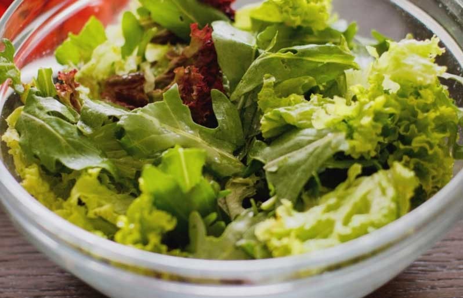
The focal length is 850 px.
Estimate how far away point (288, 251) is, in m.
0.379
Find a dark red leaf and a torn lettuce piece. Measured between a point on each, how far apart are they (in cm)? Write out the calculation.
Dark red leaf: pixel (126, 90), depth ≈ 50.5 cm
Torn lettuce piece: pixel (340, 212), depth ≈ 39.1 cm
Difference across the image ≈ 13.0 cm
Depth difference = 50.5 − 39.1 = 11.4 cm
Total distance = √(difference across the image² + depth difference²) = √(13.0² + 11.4²) = 17.3 cm
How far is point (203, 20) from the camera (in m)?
0.530
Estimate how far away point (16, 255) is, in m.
0.496
